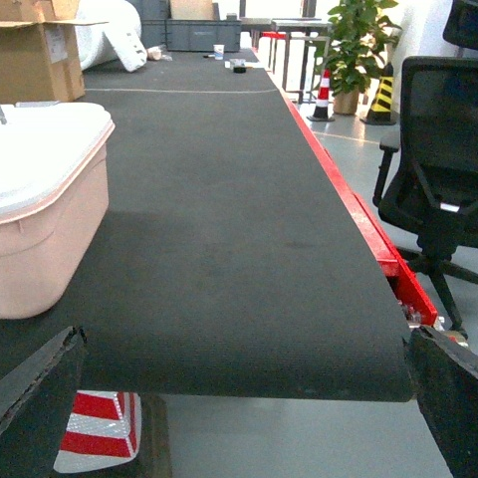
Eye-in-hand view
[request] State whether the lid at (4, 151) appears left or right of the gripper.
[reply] Easy: left.
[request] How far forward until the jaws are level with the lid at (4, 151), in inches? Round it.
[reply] Around 13 in forward.
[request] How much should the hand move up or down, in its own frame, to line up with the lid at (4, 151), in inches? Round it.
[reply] You'd move 2 in down.
